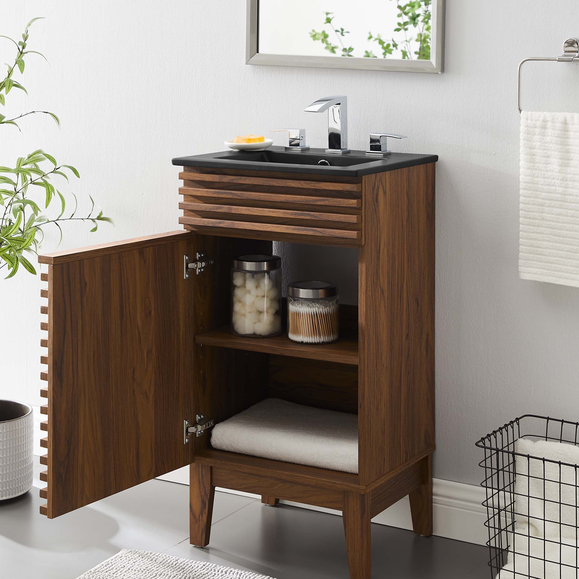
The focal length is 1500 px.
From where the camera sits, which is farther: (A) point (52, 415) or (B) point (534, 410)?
(B) point (534, 410)

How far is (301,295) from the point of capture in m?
3.56

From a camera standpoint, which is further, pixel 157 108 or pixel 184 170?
pixel 157 108

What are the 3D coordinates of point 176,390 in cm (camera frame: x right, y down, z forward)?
(-27, 24, 364)

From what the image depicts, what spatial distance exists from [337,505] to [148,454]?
46 cm

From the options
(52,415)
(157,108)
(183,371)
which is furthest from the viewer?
(157,108)

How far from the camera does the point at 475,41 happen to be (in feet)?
11.8

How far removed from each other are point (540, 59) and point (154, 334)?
3.54 ft

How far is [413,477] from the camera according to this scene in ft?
12.6

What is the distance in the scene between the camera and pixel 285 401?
414 centimetres

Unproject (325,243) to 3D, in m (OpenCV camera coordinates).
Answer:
(0.08, -0.10, 3.32)

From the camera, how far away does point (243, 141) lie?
3811 mm

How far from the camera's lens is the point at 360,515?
3.44 m

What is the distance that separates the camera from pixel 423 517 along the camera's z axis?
3.95 metres

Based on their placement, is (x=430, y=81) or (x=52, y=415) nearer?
(x=52, y=415)

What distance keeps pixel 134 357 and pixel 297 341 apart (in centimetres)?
42

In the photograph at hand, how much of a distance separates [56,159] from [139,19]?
62 cm

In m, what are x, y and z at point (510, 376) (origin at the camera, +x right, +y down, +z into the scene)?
(0.55, 0.22, 3.74)

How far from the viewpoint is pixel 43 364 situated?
488 centimetres

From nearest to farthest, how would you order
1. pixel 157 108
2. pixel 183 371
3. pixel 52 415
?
pixel 52 415
pixel 183 371
pixel 157 108

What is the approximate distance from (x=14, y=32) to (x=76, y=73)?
315 mm

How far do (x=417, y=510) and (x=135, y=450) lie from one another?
88cm

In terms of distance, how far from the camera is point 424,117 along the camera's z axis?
12.3ft
